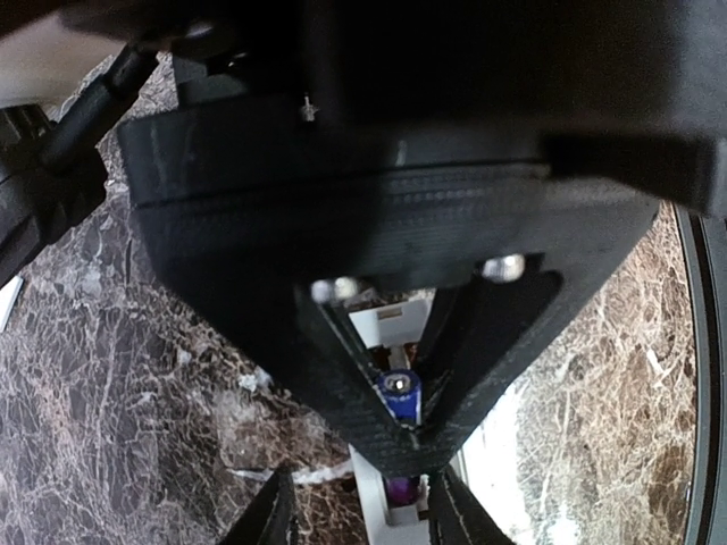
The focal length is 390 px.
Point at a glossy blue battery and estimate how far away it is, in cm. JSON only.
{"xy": [400, 386], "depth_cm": 8.0}
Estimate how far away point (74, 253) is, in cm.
13.3
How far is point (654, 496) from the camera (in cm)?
10.3
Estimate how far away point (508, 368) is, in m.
0.06
